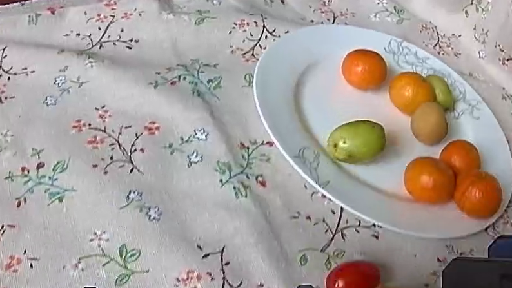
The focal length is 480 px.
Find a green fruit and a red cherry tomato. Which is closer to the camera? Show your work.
Green fruit: pixel (358, 141), depth ≈ 28.1 cm
Red cherry tomato: pixel (351, 281), depth ≈ 23.1 cm
Depths: 23.1 < 28.1
Closer: red cherry tomato
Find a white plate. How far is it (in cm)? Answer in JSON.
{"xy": [304, 97], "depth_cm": 32.6}
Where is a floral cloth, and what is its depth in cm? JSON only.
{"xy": [0, 162], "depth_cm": 26.8}
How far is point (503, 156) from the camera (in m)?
0.31
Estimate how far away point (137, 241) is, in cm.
24.7
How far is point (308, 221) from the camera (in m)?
0.27
